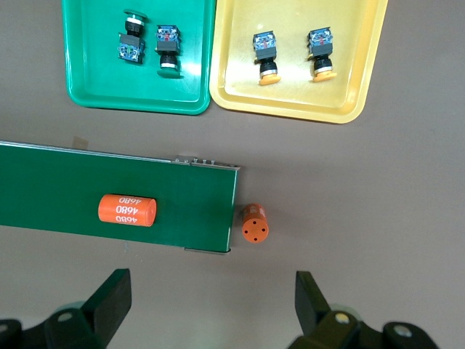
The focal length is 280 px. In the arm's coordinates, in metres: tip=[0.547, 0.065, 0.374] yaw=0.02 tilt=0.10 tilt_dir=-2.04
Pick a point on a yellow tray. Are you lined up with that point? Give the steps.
Yellow tray: at (335, 101)
Going straight down, the gripper lands at: (234, 174)
Gap right in the picture ≈ 0.179 m
Gap up in the picture ≈ 0.119 m
Picture right, in the arm's axes = (cos(yaw), sin(yaw)) = (cos(0.02), sin(0.02)) = (1.000, 0.020)
Picture up, in the arm's axes = (-sin(yaw), cos(yaw)) = (-0.020, 1.000)
Move = gap right * picture right + gap up * picture up = 0.179 * (1.000, 0.020) + 0.119 * (-0.020, 1.000) = (0.177, 0.123) m
New position = tip + move = (0.547, 0.065) + (0.177, 0.123) = (0.724, 0.188) m
Distance to move = sqrt(0.177^2 + 0.123^2) = 0.216 m
Lined up (within 0.02 m)? 0.216 >= 0.02, so no
